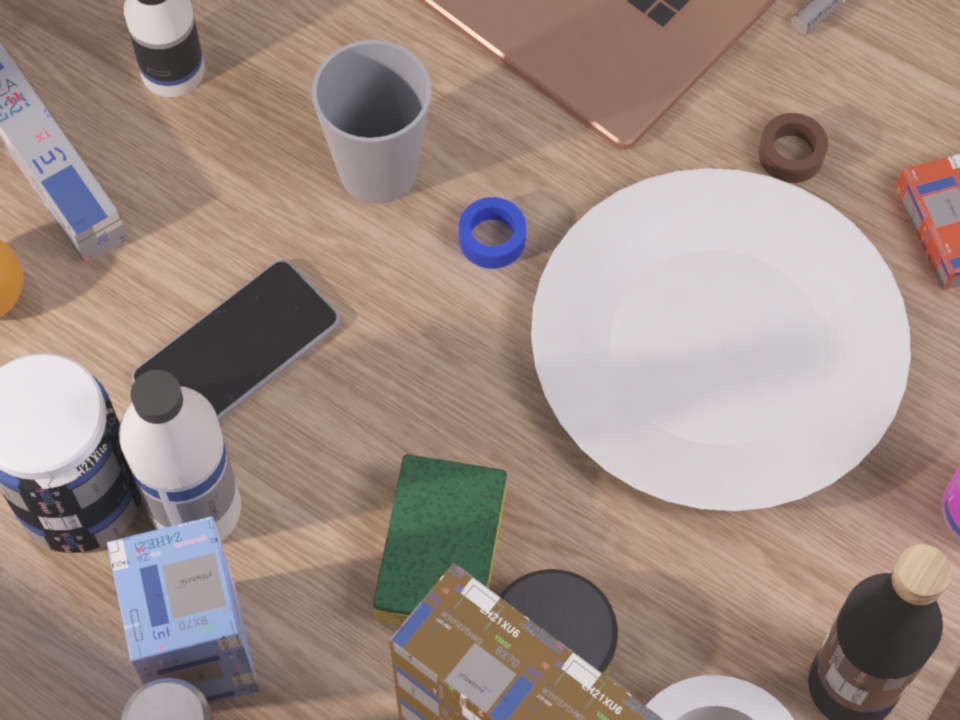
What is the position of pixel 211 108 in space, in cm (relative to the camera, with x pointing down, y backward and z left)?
(-18.9, -151.9, 20.2)

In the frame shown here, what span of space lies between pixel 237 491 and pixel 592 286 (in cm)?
29.3

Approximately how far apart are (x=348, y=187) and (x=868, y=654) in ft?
1.722

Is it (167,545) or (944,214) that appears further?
(944,214)

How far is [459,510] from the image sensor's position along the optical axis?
135.0 centimetres

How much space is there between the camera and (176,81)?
4.939 ft

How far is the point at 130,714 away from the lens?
1188 mm

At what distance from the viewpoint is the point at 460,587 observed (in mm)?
1066

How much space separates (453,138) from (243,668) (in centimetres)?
44.7

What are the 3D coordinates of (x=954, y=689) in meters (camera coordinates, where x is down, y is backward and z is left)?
(0.365, -2.242, -0.526)

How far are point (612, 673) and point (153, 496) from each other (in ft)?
1.060

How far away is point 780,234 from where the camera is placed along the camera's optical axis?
1.463 metres

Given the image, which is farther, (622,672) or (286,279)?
(286,279)

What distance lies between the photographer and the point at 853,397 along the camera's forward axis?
4.619ft

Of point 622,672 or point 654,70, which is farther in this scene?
point 654,70

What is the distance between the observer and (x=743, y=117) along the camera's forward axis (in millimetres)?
1517

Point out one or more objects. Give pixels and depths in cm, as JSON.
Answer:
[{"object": "sponge", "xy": [437, 530], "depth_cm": 134.4}, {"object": "box", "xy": [183, 609], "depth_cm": 122.1}]

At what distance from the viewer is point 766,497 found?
1366 millimetres
